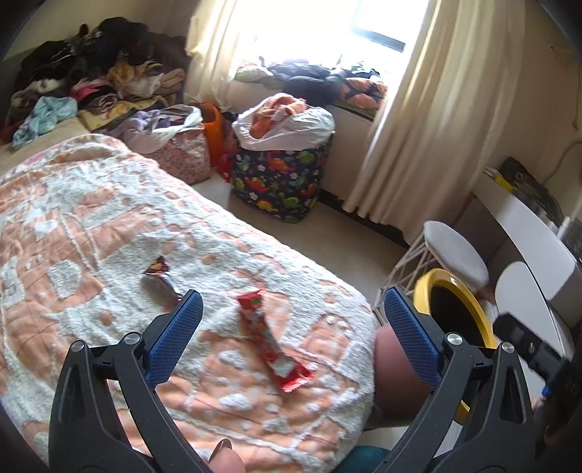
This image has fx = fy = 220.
**Question:** Depth of point (336, 190) from the viewer in centimeters? Answer in JSON.
**Answer:** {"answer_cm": 139.9}

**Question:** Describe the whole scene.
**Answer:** A black gripper with blue pads is held above a bed with a pink and cream patterned cover, on which two small strips of fabric lie. Clothes are heaped at the far left, on the windowsill and in a dark patterned bin on the floor. Light curtains hang by a bright window, and a stool and a yellow-rimmed container stand on the right.

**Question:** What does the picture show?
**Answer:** A gripper reaches over a bed with a pink and cream patterned cover, where two small strips of fabric lie, in a room with piles of clothes.

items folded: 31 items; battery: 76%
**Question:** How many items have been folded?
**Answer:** 31 items

**Question:** What is the distance between the camera and the point seen at (275, 344) in centimeters? Answer in JSON.
**Answer:** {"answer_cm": 18.5}

**Question:** Quick one: depth of point (379, 156) in centimeters? Answer in JSON.
**Answer:** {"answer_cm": 107.6}

**Question:** Work out how far the quilt seen at (110, 226) is from the point seen at (275, 344). Give it in centimeters. Answer in JSON.
**Answer:** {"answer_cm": 26.2}

